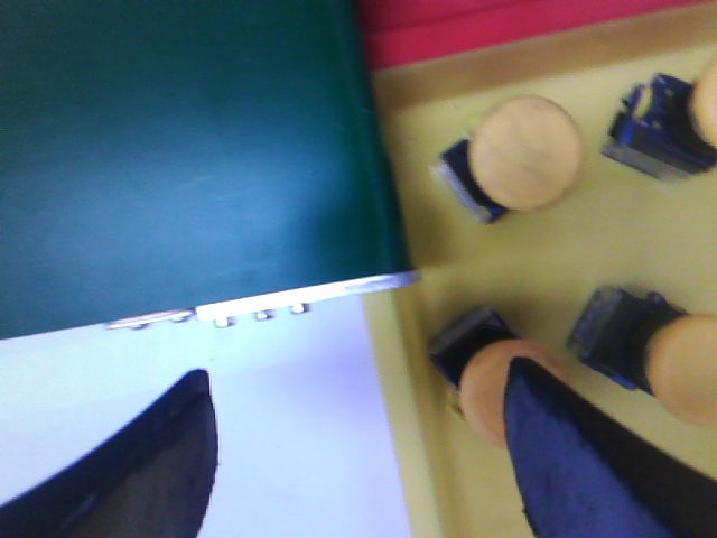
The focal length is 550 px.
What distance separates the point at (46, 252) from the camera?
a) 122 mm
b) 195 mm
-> b) 195 mm
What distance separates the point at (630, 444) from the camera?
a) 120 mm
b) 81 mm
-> b) 81 mm
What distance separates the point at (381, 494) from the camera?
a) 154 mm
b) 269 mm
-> b) 269 mm
